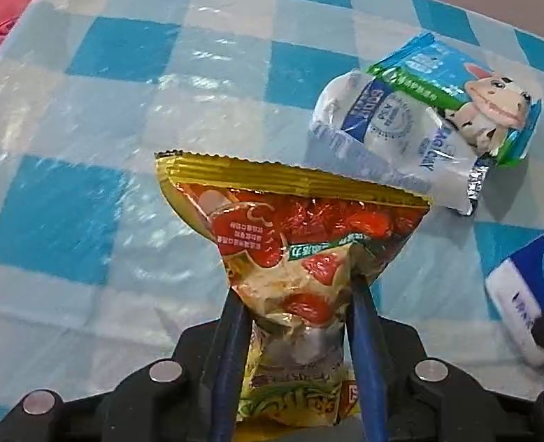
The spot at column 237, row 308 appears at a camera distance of 11 cm.
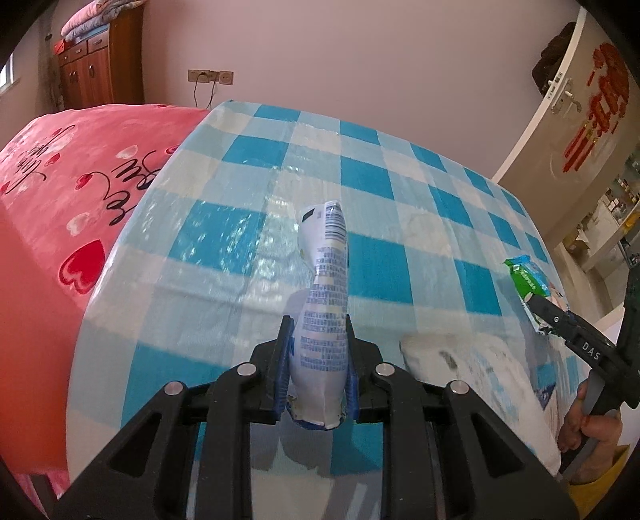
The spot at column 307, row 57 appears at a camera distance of 96 cm.
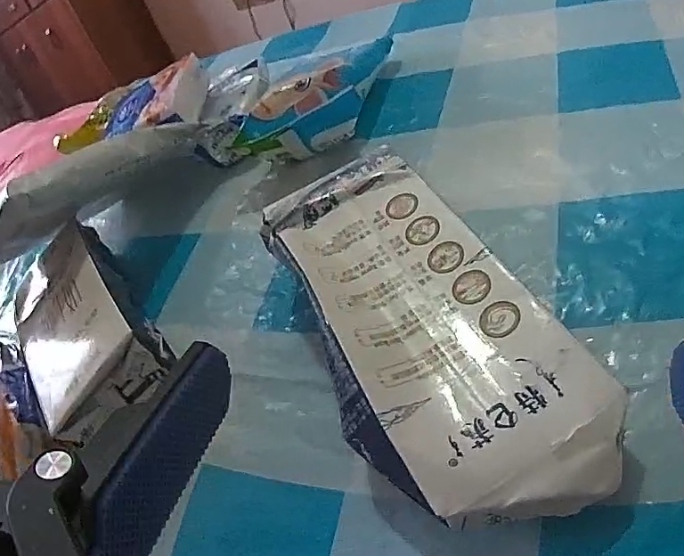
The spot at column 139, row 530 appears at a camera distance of 8 cm.
